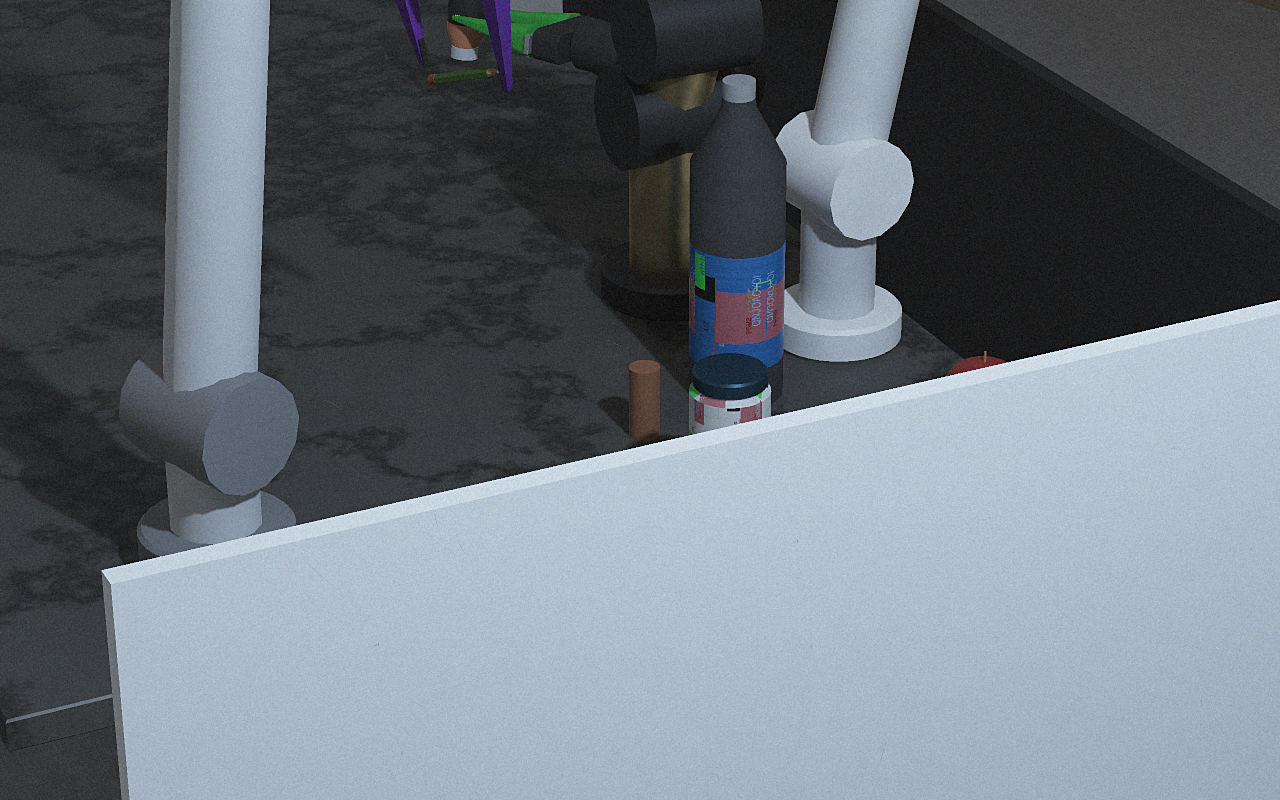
Say how far the bottle near [738, 236] is from the pencil near [461, 75]. Use m. Answer in JSON. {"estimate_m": 0.31}
How far from the camera would you say the pencil near [461, 75] is? Use m. Answer in JSON. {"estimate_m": 2.86}
Estimate the distance from the camera to the spot at [299, 286]. Use m. Answer in JSON. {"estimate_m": 3.33}
Now find how far the spot at [751, 306] is from the spot at [299, 286]. Use m. Answer in JSON. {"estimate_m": 0.53}
Depth estimate for the bottle near [738, 236], please. Use m. Answer in JSON. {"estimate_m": 3.00}
The cylinder near [644, 400] is how far from the camera? Use m. Answer in JSON. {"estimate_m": 3.01}
From this vantage point, how far off is the spot at [723, 219]? Use m. Answer in JSON. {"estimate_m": 2.99}
